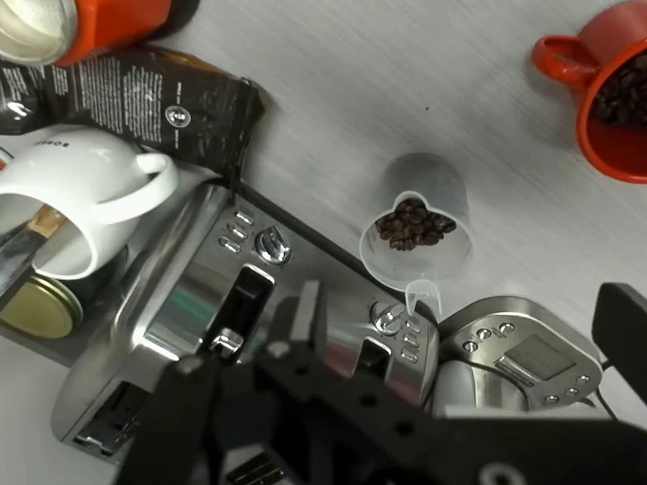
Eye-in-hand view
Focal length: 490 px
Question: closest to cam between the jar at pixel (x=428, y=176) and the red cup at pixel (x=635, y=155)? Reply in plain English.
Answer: Checking the jar at pixel (x=428, y=176) against the red cup at pixel (x=635, y=155), the one with less depth is the red cup.

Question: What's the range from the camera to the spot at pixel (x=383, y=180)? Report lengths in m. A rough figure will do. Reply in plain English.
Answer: The camera sees the spot at pixel (x=383, y=180) at a depth of 0.41 m.

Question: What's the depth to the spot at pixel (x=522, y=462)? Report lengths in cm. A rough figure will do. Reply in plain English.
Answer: The spot at pixel (x=522, y=462) appears at a camera distance of 8 cm.

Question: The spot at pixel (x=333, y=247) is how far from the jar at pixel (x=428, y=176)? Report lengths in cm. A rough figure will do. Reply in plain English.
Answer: The direct distance between the jar at pixel (x=428, y=176) and the spot at pixel (x=333, y=247) works out to 13 cm.

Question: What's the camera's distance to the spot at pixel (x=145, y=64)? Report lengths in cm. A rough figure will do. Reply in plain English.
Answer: The range from the camera to the spot at pixel (x=145, y=64) is 36 cm.

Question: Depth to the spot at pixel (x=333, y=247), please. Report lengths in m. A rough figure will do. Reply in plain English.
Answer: The spot at pixel (x=333, y=247) has a depth from the camera of 0.46 m.

